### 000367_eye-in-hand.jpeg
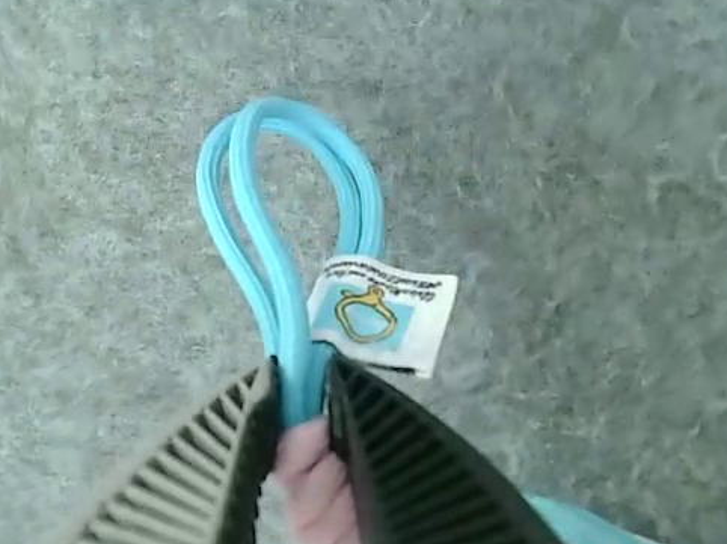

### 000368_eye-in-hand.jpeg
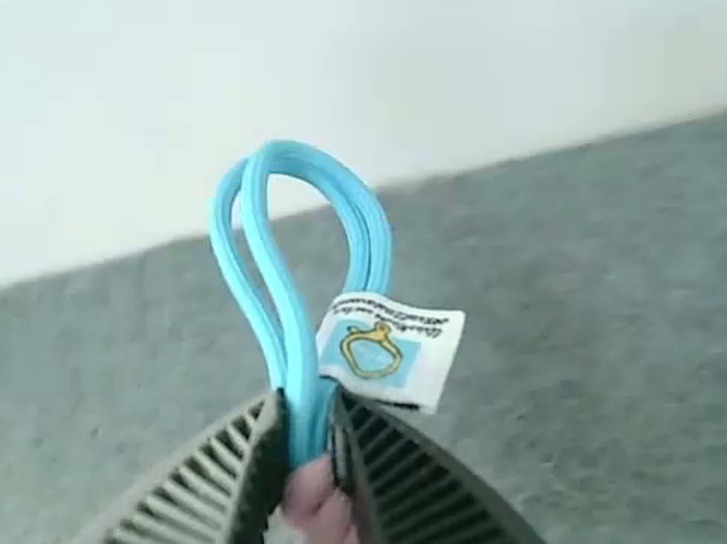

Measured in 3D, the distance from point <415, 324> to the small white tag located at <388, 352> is 0.9 cm.
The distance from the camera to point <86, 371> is 41.2 cm.
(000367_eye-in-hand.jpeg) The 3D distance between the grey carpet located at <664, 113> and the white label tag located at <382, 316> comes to 12.5 cm.
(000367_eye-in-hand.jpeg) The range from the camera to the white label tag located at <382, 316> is 14.1 cm.
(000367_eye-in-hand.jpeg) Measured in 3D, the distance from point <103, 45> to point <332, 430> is 15.4 cm.
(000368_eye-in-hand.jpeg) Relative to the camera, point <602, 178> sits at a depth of 42.4 cm.
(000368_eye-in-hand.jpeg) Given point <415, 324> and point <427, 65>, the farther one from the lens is point <427, 65>.
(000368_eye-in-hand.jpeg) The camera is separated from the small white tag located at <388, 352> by 14.4 cm.
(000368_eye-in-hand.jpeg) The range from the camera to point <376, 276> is 15.8 cm.
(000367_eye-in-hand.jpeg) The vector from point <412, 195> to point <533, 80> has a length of 5.0 cm.
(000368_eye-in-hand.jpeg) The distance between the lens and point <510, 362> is 37.5 cm.
